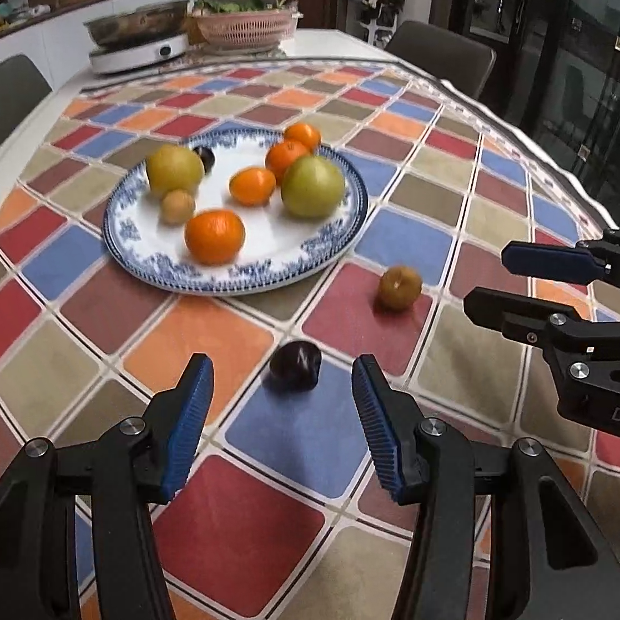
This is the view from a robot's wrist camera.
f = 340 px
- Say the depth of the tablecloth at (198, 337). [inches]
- 7.7 in
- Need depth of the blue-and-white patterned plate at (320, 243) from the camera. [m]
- 0.232 m
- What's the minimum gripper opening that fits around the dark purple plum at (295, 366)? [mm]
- 26 mm
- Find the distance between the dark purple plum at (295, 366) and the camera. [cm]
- 16.3 cm
